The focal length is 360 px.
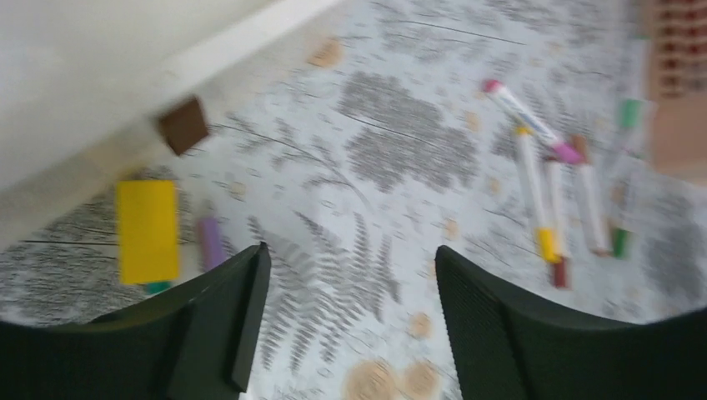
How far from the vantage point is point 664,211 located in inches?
16.65

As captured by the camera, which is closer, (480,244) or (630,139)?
(480,244)

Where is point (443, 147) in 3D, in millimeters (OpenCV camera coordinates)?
(71, -45, 290)

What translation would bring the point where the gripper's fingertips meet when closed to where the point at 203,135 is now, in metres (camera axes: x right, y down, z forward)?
(-0.073, -0.053, 0.029)

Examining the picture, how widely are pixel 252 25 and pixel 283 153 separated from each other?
9.0 cm

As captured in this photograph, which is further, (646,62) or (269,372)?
(646,62)

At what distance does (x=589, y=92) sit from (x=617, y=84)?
0.058m

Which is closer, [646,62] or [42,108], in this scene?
[42,108]

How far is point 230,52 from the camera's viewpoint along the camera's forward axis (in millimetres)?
150

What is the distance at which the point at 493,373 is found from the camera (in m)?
0.086

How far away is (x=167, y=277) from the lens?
175 millimetres

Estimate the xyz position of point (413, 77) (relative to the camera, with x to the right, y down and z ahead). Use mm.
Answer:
(47, -100, 285)

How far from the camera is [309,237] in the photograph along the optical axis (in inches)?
9.25

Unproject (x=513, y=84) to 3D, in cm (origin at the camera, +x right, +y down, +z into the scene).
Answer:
(14.9, -11.2, 33.4)

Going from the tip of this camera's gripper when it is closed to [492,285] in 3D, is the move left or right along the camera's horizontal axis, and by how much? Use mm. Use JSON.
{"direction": "right", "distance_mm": 40}

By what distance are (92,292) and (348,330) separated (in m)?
0.148

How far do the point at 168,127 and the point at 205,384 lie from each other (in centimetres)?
11.2

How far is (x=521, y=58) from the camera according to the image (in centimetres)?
34.3

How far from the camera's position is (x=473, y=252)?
0.958 ft

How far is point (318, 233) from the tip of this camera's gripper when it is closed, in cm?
9.1

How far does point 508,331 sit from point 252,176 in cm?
18.1

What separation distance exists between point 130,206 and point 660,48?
56.8 centimetres

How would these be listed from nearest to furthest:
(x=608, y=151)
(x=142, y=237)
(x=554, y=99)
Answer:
(x=142, y=237), (x=554, y=99), (x=608, y=151)

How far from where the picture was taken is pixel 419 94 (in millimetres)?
286

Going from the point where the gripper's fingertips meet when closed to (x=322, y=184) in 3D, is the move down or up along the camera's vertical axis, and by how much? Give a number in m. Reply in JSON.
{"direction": "up", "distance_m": 0.032}

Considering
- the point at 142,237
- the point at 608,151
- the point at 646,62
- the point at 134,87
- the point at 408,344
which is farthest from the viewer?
the point at 646,62

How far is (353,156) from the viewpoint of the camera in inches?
10.03
